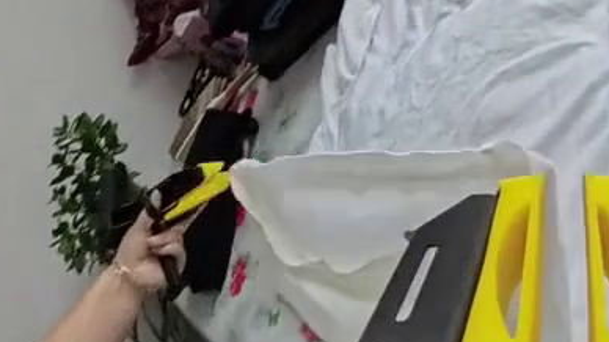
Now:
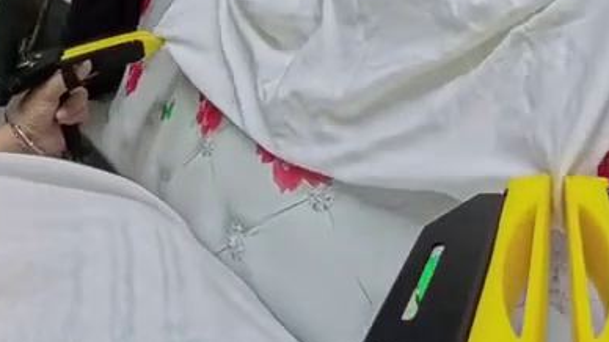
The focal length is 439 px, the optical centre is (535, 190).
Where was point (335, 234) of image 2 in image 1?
out of view
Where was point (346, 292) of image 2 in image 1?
out of view
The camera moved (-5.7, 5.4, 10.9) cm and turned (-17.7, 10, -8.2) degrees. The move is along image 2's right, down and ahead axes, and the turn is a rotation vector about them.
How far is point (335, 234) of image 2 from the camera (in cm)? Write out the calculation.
Match in image 1: out of view, so can't triangulate
Depth by eye ≈ 28.6 cm
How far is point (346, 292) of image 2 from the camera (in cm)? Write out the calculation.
Match in image 1: out of view, so can't triangulate
Depth by eye ≈ 27.7 cm
